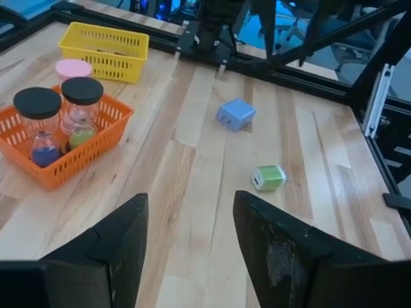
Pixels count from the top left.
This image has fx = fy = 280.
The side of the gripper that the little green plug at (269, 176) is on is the right.
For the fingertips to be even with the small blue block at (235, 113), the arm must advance 37.1 centimeters.
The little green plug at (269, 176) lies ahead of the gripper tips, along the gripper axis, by 24.8 centimeters.
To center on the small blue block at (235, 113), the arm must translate right.
